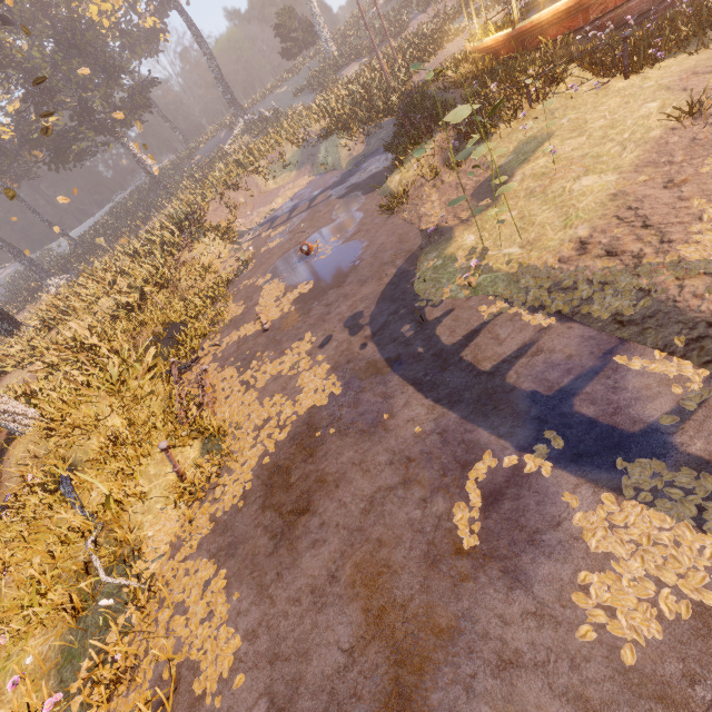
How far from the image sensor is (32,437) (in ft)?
29.9

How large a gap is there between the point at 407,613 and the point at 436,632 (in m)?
0.33

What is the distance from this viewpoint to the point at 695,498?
3.14 metres

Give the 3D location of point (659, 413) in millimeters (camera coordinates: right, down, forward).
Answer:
(3185, 602, 3740)

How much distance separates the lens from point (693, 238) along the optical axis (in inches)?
174

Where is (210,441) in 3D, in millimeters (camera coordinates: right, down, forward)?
(-2993, 1755, 7340)

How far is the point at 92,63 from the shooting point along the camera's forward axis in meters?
33.6

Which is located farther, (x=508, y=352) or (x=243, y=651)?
(x=508, y=352)

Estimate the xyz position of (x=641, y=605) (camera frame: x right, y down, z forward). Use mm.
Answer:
(2300, 2013, 2869)

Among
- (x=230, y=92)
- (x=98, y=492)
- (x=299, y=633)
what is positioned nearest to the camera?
(x=299, y=633)

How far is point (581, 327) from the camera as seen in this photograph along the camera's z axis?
16.1 feet

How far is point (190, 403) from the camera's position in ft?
28.7

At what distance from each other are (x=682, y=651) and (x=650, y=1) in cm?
1675

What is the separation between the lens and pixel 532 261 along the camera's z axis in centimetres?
593

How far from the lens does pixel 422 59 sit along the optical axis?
1950 cm

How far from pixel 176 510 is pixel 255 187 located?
22358 millimetres

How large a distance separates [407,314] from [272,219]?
14448mm

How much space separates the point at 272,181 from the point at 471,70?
13875 millimetres

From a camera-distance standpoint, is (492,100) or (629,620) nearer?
(629,620)

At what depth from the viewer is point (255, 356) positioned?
9164 millimetres

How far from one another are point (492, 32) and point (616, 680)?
1754 centimetres

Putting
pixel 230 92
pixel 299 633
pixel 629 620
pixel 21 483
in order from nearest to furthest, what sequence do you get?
pixel 629 620 < pixel 299 633 < pixel 21 483 < pixel 230 92

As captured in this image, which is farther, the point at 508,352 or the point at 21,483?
the point at 21,483
